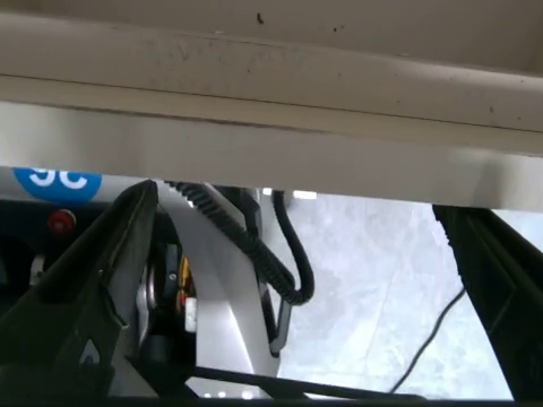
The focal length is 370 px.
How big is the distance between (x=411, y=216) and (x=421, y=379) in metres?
0.38

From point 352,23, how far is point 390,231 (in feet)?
1.72

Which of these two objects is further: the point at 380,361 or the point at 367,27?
the point at 380,361

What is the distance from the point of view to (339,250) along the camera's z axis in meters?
0.71

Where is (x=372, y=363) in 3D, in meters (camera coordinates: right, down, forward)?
(0.218, 0.345, 0.796)

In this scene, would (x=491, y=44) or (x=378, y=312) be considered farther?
(x=378, y=312)

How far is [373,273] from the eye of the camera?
2.398 feet

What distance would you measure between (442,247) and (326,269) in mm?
234

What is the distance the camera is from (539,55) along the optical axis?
9.36 inches

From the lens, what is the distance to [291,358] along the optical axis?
78.5 centimetres

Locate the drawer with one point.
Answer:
[273,78]

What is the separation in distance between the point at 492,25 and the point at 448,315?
0.67 metres

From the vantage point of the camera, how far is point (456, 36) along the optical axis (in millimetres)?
245

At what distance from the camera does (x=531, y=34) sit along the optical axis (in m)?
0.24

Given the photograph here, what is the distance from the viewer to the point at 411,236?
71.4 cm

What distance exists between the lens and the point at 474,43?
0.804 feet

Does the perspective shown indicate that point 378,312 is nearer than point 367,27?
No

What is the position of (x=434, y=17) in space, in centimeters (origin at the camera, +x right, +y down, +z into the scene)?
(10.8, -12.3, 24.1)
